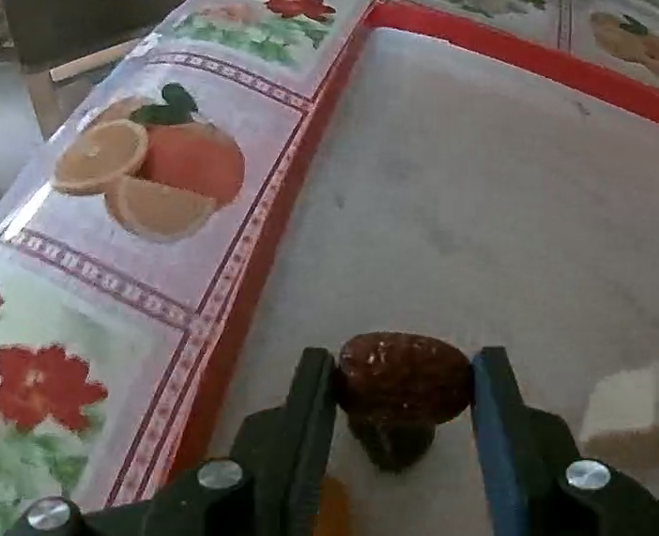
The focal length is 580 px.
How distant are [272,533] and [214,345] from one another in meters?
0.100

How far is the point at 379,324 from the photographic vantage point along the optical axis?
209 mm

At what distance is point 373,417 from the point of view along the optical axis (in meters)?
0.113

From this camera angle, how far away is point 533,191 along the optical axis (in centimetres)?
25.4

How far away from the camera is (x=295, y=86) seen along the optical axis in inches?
10.66

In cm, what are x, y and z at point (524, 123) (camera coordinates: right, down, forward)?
(10.0, -7.4, 27.8)

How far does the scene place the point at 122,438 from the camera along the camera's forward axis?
17.6 centimetres

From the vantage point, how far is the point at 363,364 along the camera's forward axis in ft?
0.370

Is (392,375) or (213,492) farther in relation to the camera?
(392,375)

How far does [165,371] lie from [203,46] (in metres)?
0.169

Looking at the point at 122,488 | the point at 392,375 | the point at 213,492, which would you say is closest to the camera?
the point at 213,492

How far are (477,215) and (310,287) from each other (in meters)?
0.081

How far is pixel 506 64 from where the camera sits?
0.284 m

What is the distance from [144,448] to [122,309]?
0.050m

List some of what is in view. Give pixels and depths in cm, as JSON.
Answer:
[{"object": "dark red-brown date", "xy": [403, 377], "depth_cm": 11.0}]

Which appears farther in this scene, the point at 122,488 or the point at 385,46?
the point at 385,46

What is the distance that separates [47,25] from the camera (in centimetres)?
74.0

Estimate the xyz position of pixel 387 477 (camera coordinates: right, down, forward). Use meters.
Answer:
(0.017, 0.068, 0.179)
